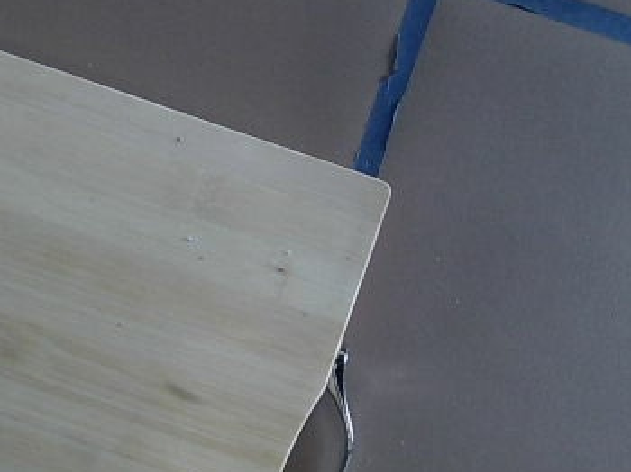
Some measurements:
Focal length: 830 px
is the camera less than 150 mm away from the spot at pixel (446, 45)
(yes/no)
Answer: No.
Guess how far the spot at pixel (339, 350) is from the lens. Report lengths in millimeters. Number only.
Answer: 322
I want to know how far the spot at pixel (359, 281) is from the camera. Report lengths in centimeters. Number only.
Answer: 31.7
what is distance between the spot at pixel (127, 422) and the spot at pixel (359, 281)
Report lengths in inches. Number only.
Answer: 4.1
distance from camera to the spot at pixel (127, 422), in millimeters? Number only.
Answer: 307
